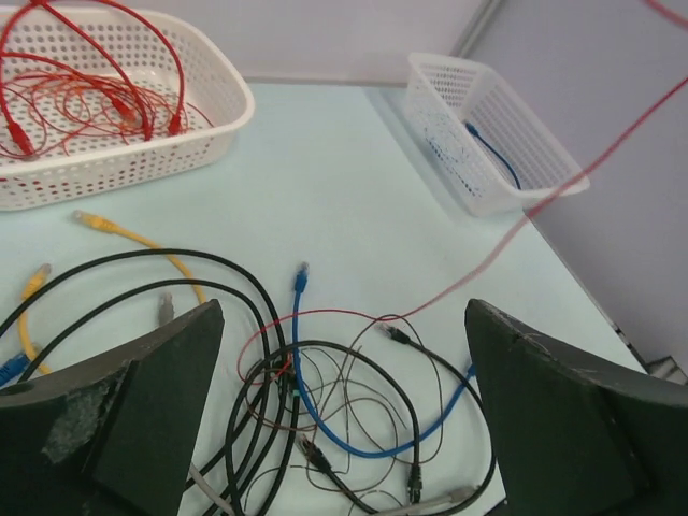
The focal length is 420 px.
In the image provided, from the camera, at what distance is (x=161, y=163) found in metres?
0.488

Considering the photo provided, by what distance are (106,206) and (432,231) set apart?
0.453 meters

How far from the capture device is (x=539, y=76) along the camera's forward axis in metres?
0.814

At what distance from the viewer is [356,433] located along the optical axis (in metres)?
0.442

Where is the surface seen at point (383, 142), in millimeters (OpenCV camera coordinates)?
(64, -213, 752)

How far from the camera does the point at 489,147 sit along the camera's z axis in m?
0.885

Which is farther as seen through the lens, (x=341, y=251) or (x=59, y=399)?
(x=341, y=251)

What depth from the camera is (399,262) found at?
60.4cm

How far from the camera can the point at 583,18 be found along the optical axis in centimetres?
73.5

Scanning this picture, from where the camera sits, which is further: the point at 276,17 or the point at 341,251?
the point at 276,17

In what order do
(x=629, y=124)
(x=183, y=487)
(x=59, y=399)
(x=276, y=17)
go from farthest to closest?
(x=629, y=124)
(x=276, y=17)
(x=183, y=487)
(x=59, y=399)

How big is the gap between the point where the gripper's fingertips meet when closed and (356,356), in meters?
0.337

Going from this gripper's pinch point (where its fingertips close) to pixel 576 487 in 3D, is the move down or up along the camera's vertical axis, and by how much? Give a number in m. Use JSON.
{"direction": "down", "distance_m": 0.025}

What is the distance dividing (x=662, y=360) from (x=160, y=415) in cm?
87.1

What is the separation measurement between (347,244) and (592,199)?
50.5 centimetres

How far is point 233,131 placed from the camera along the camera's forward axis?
510mm

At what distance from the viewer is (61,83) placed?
52.8 centimetres

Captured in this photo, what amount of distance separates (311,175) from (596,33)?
0.562m

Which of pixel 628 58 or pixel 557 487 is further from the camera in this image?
pixel 628 58

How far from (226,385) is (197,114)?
39.6 cm

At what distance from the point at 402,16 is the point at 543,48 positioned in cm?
27.8

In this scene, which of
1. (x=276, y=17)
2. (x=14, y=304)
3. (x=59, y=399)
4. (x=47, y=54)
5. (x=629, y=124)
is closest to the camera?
(x=59, y=399)

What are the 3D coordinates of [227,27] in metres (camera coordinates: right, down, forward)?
(-0.185, -0.359, 0.640)

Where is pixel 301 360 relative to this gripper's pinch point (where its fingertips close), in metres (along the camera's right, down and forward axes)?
(-0.049, 0.092, 0.312)

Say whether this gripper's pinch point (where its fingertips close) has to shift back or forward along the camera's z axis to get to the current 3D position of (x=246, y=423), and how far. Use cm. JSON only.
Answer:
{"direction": "forward", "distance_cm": 25.5}

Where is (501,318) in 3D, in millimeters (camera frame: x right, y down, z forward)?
(44, 16, 120)

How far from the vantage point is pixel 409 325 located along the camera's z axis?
1.802 ft
